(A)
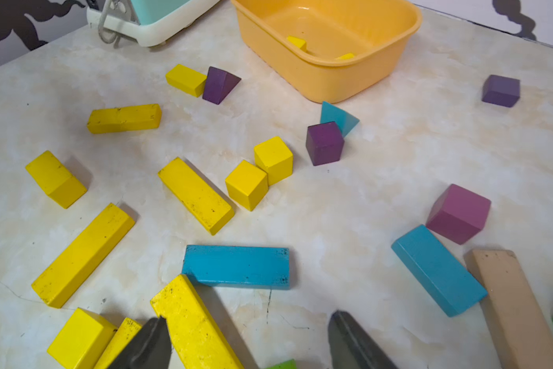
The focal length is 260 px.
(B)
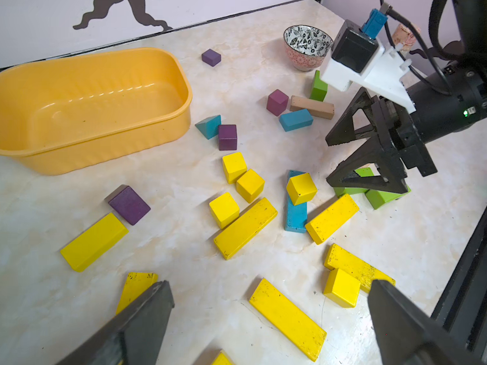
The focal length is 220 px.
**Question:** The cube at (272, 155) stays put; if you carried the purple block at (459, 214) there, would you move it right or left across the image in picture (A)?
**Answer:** left

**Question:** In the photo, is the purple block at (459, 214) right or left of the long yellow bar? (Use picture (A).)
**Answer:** right

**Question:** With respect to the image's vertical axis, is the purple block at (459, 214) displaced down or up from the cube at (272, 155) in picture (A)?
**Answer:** down

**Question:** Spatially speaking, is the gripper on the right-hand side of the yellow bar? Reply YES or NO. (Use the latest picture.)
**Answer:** YES

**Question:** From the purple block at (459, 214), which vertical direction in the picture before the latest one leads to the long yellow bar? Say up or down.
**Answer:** down

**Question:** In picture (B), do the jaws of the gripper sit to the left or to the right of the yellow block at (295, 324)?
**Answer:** left

